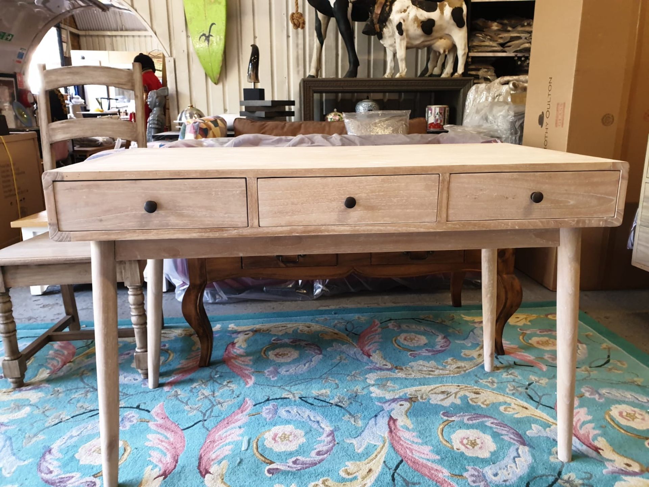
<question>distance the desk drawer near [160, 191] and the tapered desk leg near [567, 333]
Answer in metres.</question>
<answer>It comes to 1.002 metres.</answer>
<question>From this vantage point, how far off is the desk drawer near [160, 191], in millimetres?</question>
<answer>Close to 1335 millimetres.</answer>
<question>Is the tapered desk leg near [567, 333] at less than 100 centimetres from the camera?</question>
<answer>no</answer>
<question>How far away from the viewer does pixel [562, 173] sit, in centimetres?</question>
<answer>138.1 centimetres.</answer>
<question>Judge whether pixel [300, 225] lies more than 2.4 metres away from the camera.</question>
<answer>no</answer>
